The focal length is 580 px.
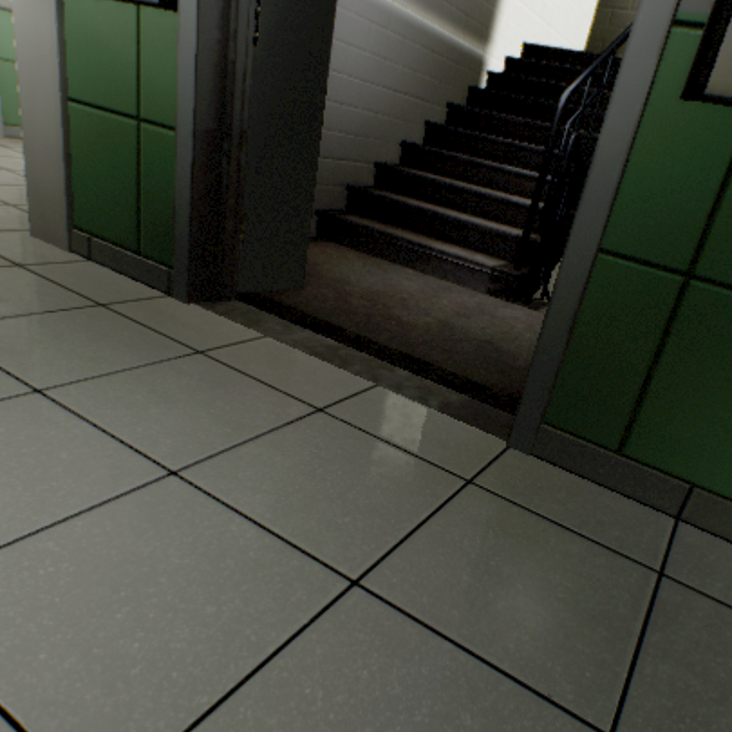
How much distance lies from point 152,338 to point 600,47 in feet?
22.8

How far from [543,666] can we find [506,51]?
571cm

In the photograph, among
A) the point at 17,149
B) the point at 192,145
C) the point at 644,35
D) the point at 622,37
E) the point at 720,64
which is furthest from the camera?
the point at 17,149

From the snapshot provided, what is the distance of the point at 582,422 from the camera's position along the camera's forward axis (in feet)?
5.12

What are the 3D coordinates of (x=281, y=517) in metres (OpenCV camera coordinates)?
(-0.17, 0.32, 1.23)

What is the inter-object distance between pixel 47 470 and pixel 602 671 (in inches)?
45.7

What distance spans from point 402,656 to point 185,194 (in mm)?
1847

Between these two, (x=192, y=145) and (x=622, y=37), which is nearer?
(x=192, y=145)

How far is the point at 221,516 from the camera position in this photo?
121 cm

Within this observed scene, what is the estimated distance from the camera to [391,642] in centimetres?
95

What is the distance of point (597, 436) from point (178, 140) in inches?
69.1

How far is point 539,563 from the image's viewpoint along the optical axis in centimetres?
120

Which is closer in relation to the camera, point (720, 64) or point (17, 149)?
point (720, 64)

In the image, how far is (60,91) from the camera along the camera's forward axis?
98.8 inches

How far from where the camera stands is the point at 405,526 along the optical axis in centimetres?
126

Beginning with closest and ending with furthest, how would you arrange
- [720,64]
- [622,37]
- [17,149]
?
[720,64] → [622,37] → [17,149]

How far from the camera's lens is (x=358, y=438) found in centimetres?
159

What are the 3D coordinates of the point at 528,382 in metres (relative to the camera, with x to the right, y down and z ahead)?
(0.47, 0.05, 1.60)

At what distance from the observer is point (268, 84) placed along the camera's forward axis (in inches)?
91.8

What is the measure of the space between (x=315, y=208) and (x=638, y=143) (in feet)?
9.55

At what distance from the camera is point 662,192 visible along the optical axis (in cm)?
133

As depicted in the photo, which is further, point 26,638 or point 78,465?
point 78,465

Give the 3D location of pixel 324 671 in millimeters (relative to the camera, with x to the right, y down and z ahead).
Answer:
(-62, 480, 888)
